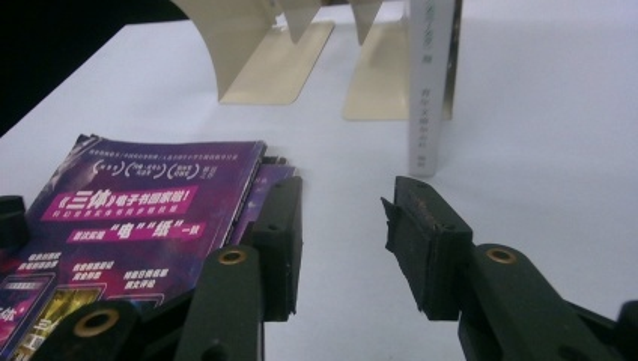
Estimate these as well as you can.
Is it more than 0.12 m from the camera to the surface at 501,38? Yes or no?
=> Yes.
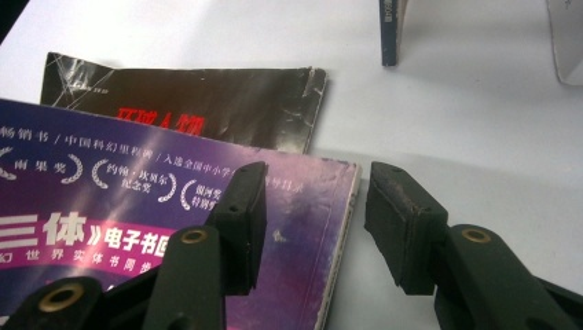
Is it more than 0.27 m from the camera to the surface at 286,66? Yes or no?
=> No.
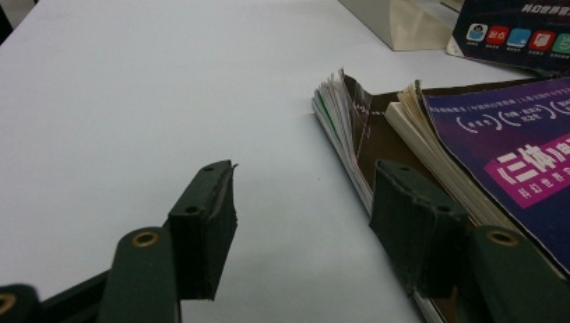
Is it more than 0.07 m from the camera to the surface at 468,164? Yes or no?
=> Yes.
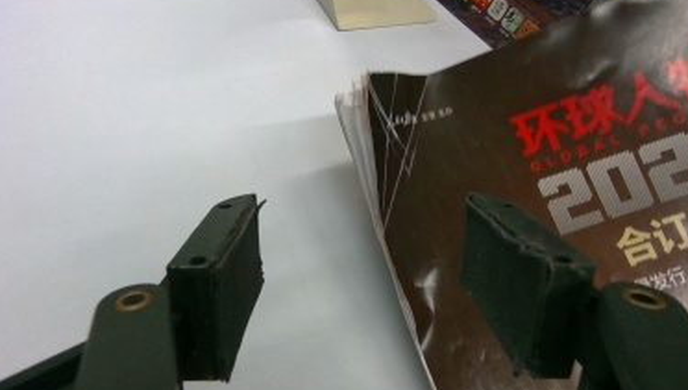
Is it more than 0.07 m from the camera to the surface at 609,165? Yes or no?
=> Yes.
